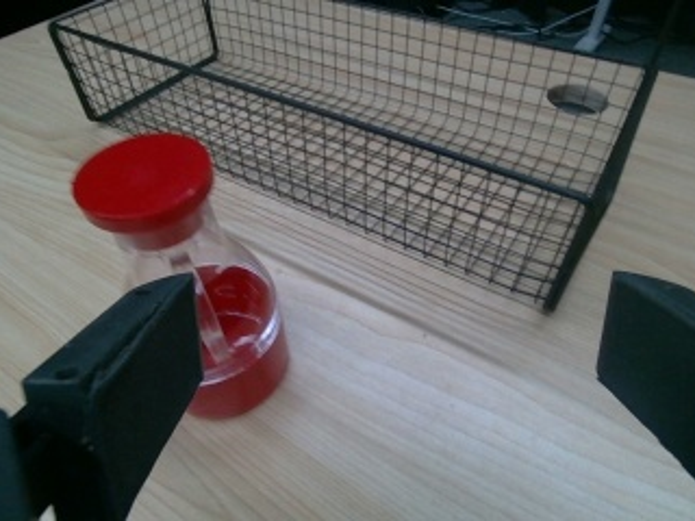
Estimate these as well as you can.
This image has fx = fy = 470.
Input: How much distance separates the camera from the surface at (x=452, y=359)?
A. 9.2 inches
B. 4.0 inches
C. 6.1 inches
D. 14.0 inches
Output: A
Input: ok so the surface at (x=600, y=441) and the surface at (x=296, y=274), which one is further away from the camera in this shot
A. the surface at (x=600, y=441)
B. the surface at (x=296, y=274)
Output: B
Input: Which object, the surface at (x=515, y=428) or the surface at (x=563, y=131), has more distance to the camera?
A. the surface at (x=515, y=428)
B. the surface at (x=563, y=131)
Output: B
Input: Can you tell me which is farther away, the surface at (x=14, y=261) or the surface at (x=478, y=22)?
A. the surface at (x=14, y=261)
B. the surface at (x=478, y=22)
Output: B
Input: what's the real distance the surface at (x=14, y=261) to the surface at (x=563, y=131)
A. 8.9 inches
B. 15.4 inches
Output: B
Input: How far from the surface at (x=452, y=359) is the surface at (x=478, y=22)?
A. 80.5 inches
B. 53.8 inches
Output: A
